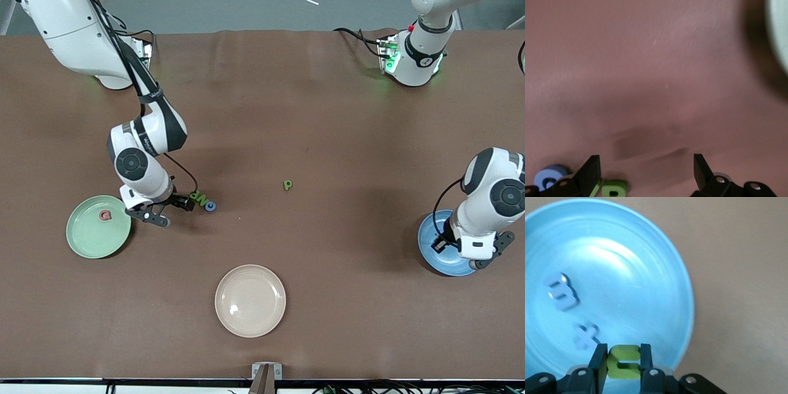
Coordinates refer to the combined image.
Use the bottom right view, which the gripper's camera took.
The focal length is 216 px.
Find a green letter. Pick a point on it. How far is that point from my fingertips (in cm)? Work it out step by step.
Where the fingertips would meet: at (623, 364), depth: about 16.4 cm
Green letter: at (625, 353), depth: about 14.6 cm
Forward = object depth - fingertip depth = 14.6 - 16.4 = -1.8 cm
Right of the fingertips: about 0.3 cm
Down from the fingertips: about -1.5 cm
Straight-line distance = sqrt(forward^2 + right^2 + down^2) = sqrt((-1.8)^2 + 0.3^2 + (-1.5)^2) = 2.4 cm
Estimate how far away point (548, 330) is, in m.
0.223
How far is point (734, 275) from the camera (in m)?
0.208
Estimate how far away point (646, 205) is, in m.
0.208
